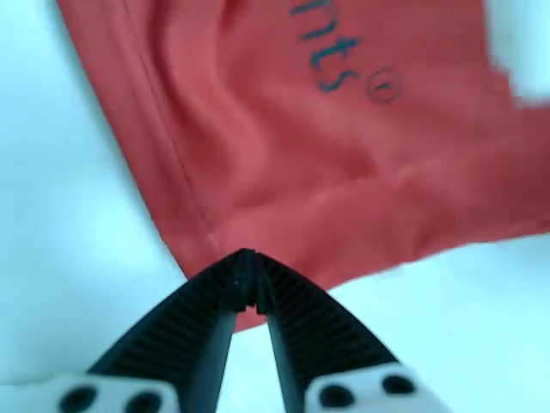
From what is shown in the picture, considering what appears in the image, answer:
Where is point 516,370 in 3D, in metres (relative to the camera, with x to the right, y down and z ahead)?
(0.127, 0.086, 0.204)

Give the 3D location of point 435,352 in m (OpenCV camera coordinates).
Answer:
(0.080, 0.073, 0.196)

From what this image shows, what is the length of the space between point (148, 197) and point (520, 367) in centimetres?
20.5

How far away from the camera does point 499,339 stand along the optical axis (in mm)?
194

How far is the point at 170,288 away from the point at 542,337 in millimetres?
184

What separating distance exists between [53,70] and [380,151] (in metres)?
0.12

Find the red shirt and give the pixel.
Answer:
(344,154)

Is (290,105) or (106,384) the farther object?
(290,105)

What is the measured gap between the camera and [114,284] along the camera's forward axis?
17.3 centimetres

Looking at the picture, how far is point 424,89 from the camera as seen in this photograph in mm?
140

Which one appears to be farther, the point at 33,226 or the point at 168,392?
the point at 33,226

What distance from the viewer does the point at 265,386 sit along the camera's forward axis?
0.667 ft

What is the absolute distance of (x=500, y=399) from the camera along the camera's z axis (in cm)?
21.3

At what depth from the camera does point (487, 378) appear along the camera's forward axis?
20.5 centimetres

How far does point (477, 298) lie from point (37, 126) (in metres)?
0.20

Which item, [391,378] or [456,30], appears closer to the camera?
[391,378]

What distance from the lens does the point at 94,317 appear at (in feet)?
0.59

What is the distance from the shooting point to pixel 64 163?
0.15 metres
